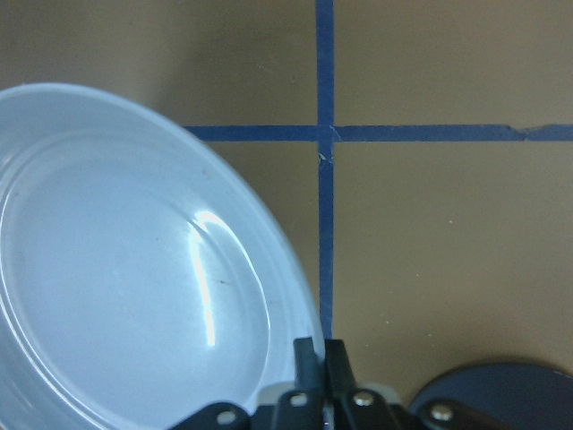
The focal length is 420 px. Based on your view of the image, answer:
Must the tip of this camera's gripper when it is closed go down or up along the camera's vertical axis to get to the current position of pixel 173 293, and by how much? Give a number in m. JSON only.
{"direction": "up", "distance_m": 0.021}

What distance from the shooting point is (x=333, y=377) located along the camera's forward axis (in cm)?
12.8

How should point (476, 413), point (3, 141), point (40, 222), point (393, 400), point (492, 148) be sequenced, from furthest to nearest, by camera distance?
point (492, 148)
point (40, 222)
point (3, 141)
point (393, 400)
point (476, 413)

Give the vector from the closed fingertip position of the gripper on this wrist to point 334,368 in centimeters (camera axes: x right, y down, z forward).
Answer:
(0.3, -0.8, -2.7)

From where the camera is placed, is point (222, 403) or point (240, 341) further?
point (240, 341)

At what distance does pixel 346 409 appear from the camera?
0.11m

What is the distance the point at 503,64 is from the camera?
227 millimetres

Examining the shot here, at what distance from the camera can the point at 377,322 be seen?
0.999 feet

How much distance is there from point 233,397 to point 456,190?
176 millimetres

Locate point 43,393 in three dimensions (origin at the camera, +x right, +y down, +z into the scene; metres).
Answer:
(-0.126, 0.092, 0.213)

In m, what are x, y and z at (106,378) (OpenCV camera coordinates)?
(-0.092, 0.082, 0.210)

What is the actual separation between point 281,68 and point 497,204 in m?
0.16

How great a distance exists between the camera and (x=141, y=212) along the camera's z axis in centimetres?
18.0

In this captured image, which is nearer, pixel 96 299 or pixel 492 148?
pixel 96 299

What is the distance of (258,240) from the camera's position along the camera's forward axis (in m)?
0.18

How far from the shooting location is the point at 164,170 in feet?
0.56

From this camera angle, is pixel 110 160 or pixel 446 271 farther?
pixel 446 271

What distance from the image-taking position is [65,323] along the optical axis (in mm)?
204

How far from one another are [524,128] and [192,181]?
0.19 m

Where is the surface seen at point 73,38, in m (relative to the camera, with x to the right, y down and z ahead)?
(-0.131, -0.107, 0.253)

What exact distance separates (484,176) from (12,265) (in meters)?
0.26

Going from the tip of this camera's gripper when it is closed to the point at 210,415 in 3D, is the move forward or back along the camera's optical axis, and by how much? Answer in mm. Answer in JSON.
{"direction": "back", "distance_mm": 56}

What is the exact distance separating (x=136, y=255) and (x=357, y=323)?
0.18 meters

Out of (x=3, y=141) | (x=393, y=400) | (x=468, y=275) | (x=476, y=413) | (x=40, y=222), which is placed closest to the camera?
(x=476, y=413)

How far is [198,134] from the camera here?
0.27 m

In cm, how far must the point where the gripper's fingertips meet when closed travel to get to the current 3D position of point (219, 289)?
5.7

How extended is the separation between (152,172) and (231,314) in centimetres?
7.3
